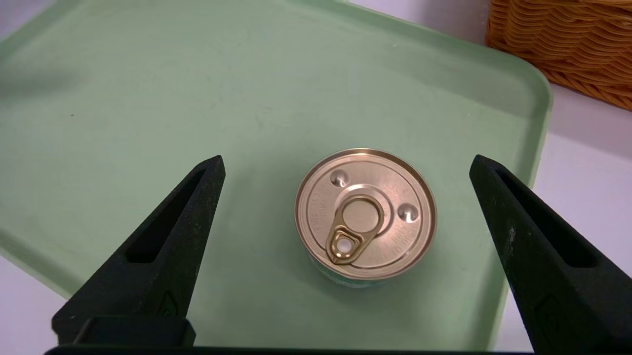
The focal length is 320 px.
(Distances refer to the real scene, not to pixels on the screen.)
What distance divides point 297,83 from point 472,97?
0.125m

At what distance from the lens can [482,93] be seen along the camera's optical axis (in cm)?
22.7

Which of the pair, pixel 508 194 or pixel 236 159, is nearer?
pixel 508 194

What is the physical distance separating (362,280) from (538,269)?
7.5 cm

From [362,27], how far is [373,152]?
146 mm

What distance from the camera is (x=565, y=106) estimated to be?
0.738 feet

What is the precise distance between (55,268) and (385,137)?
20.7 cm

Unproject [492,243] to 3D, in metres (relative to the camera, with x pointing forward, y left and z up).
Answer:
(0.178, -0.097, -0.036)

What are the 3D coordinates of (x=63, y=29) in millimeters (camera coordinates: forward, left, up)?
(262, 211, 124)

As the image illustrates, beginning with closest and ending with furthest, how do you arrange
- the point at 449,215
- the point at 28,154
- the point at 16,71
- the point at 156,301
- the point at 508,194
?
the point at 156,301, the point at 508,194, the point at 449,215, the point at 28,154, the point at 16,71

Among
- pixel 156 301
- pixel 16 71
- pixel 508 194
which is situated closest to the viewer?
pixel 156 301

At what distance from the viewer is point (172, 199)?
0.091 meters

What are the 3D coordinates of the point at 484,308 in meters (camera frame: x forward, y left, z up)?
(0.162, -0.084, -0.066)

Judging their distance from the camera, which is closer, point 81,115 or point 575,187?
point 575,187

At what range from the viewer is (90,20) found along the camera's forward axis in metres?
0.267

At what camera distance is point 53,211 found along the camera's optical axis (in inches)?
7.47

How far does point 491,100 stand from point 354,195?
142 mm

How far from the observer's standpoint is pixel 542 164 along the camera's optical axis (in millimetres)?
204

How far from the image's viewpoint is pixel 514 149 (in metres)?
0.206

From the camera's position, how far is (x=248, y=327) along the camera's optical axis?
16.0 centimetres

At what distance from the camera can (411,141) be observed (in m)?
0.209

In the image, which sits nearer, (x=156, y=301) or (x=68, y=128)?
(x=156, y=301)

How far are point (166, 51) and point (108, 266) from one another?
0.747 feet
